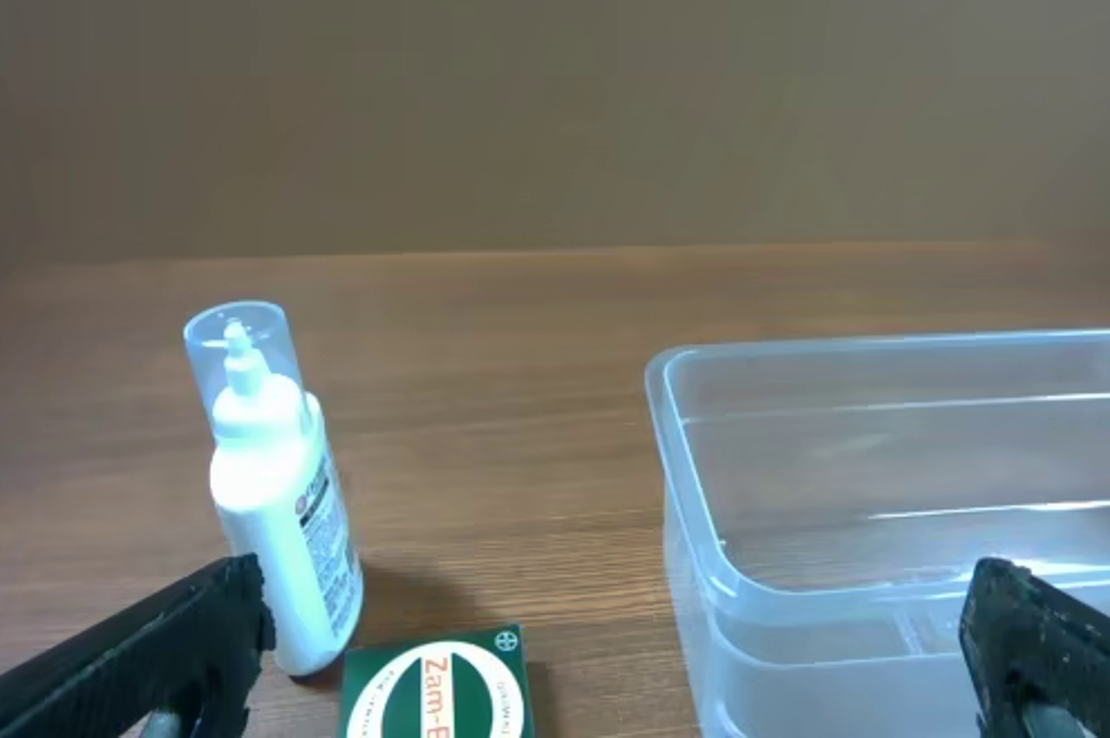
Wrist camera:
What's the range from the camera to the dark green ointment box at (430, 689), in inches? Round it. Approximately 9 in.
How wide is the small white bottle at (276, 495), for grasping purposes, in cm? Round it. My estimate is 4 cm.
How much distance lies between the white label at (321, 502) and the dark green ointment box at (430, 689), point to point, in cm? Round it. I'd say 7 cm.
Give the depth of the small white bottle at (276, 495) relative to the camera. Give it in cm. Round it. About 23 cm.
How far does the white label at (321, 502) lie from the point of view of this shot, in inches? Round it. It's roughly 10 in from the lens.
